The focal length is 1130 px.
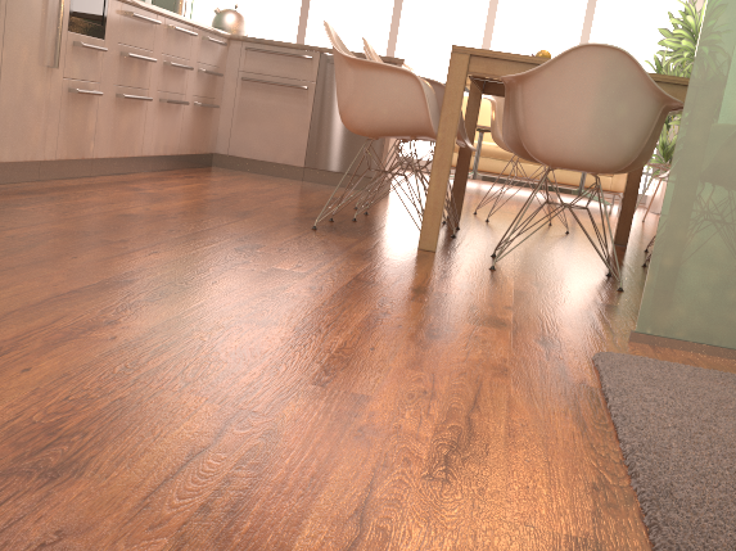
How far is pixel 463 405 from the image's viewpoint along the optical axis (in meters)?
2.11

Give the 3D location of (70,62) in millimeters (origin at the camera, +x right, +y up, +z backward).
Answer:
(-1350, 962, -5175)

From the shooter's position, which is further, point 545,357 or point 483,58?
point 483,58

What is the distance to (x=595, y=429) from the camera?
2.08 m

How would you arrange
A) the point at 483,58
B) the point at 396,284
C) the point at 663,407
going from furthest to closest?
the point at 483,58 → the point at 396,284 → the point at 663,407

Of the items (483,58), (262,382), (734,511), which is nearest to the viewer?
(734,511)

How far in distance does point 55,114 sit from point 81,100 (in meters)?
0.30

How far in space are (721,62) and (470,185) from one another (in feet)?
26.4

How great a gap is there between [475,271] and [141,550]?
10.2ft

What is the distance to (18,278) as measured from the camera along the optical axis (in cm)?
266

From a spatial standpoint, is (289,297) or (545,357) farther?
(289,297)

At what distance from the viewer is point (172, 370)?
2.01 meters

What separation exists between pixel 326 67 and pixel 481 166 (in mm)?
3478

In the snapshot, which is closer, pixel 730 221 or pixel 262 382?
pixel 262 382

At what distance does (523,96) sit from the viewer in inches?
172

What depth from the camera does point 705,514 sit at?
161 cm

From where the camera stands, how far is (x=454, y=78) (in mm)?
4576

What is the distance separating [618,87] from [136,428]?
298 centimetres

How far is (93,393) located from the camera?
5.84 feet

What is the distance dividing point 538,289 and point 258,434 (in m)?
2.41

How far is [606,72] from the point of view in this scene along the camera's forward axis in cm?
417

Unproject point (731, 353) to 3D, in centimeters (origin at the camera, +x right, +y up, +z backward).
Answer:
(99, -22, -313)

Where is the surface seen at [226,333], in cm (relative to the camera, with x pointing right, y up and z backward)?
(-30, -12, -241)
